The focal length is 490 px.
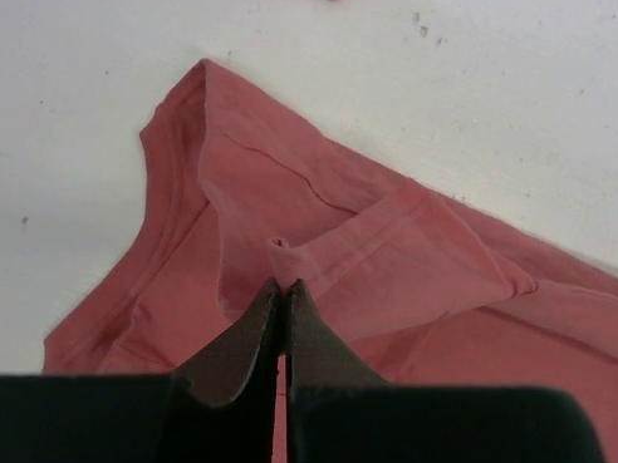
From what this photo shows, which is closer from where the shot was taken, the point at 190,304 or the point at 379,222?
the point at 379,222

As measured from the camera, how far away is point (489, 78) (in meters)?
0.366

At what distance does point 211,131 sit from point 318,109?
0.080m

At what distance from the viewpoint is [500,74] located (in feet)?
1.204

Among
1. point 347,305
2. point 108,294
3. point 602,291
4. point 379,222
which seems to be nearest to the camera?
point 347,305

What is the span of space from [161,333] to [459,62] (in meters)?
0.292

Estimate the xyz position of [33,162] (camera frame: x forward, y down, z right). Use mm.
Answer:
(331, -47, -188)

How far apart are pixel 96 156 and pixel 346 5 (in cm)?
20.6

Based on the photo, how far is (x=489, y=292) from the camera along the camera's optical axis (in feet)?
1.074

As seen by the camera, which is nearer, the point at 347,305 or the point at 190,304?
the point at 347,305

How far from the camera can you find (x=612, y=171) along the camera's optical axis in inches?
15.07

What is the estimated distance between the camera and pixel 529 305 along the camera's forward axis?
0.357 m

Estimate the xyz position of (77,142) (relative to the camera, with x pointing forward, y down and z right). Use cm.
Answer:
(33.4, -6.1, -15.9)

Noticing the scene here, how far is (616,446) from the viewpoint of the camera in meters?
0.393

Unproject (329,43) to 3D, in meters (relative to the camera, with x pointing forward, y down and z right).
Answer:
(0.350, -0.135, 0.015)

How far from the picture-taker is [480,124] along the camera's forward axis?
0.367 metres

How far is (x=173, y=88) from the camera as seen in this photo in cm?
33.6

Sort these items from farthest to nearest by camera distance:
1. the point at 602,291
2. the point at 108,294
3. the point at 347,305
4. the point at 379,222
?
the point at 602,291, the point at 108,294, the point at 379,222, the point at 347,305

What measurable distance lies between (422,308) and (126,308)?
0.201m

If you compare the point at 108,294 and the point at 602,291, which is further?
the point at 602,291

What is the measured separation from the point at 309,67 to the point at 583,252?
25.6cm

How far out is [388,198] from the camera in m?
0.323

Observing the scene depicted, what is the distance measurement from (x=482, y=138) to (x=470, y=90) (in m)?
0.037
